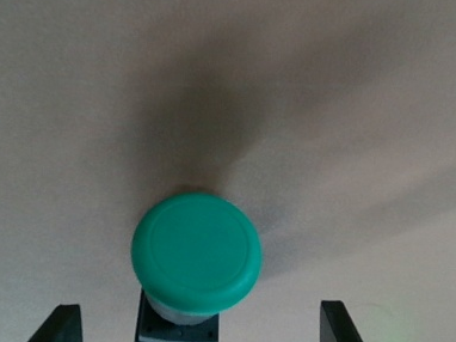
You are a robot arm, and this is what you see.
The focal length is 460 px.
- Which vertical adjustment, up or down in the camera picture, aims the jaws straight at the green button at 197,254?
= up
